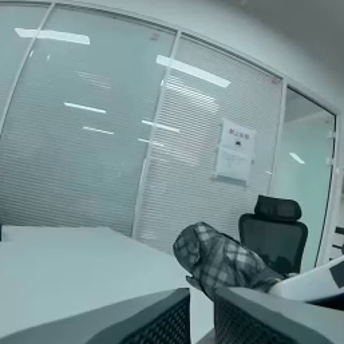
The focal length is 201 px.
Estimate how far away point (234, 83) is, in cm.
156.8
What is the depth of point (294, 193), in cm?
188.7
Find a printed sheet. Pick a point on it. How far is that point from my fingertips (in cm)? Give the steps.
Where the fingertips would meet: at (212, 284), depth ≈ 11.0 cm
Printed sheet: at (232, 147), depth ≈ 157.8 cm
Forward = object depth - fingertip depth = 157.8 - 11.0 = 146.8 cm
Right of the fingertips ≈ 26.0 cm
Down from the fingertips ≈ -39.9 cm
Total distance = √(forward² + right² + down²) = √(146.8² + 26.0² + (-39.9)²) = 154.3 cm
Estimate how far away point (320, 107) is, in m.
1.991
